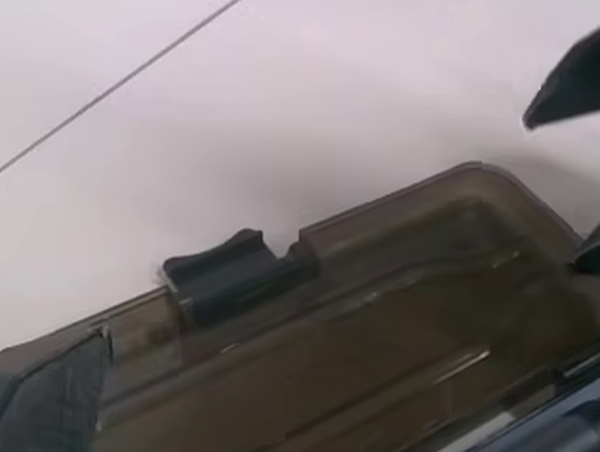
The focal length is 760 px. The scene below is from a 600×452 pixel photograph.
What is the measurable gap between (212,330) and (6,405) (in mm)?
151

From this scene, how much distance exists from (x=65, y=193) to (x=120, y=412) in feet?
0.308

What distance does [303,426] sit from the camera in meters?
0.203

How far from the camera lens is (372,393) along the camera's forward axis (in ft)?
0.692

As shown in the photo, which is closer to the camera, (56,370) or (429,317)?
(56,370)

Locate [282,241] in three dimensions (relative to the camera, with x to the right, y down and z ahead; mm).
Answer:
(-6, 6, 254)

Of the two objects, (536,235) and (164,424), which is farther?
(536,235)

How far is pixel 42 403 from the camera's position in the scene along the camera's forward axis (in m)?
0.078

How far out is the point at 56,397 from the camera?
0.081 metres

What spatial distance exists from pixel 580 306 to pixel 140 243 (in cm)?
14.2

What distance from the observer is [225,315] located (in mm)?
225

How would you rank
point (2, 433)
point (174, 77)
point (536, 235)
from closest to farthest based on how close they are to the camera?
point (2, 433), point (536, 235), point (174, 77)

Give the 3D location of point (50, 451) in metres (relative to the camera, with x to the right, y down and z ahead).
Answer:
(-0.027, 0.024, 0.078)

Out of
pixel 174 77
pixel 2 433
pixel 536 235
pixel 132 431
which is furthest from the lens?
pixel 174 77

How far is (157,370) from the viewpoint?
211 millimetres

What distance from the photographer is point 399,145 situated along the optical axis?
0.942 ft

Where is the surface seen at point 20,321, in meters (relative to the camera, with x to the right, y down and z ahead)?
(-0.085, 0.029, 0.226)

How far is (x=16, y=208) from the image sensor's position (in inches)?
10.16

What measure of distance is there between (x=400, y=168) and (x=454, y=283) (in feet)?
0.190

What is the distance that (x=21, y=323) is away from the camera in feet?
0.739

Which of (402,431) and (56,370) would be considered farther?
(402,431)

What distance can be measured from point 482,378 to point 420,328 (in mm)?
24

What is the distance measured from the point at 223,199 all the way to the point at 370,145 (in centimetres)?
6.1
